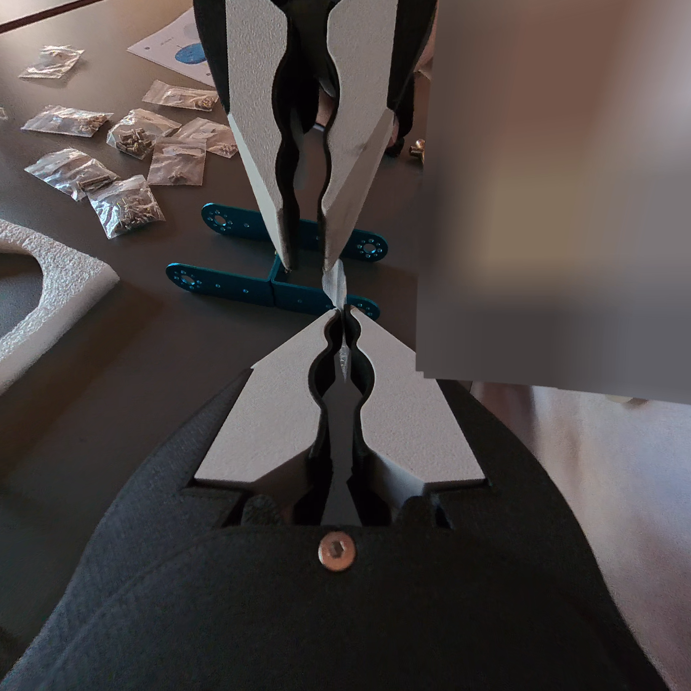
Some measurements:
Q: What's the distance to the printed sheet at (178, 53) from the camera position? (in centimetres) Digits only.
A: 33.9
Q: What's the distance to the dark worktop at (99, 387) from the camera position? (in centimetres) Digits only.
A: 16.3
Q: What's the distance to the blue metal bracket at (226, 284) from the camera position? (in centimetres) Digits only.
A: 18.5
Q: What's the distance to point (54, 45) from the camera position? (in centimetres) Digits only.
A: 32.8
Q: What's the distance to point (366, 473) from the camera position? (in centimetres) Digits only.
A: 7.4
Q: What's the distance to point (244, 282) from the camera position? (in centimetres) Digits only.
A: 18.0
